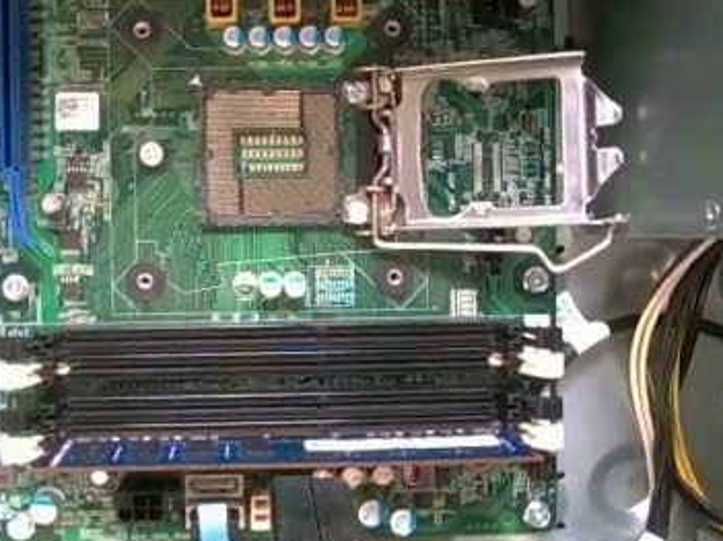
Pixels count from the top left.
The direct distance between point (289,196) and the slim dark-green ram stick seen at (283,451) works out to seven centimetres.
The range from the camera to point (639,280) is twenty-seven centimetres.
The depth of point (427,175) is twenty-five centimetres.
The distance between the camera and point (50,99) comes out to twenty-three centimetres.
The camera is separated from the slim dark-green ram stick seen at (283,451) by twenty-two centimetres.
Point (50,99) lies at a distance from point (639,280) of about nineteen centimetres.
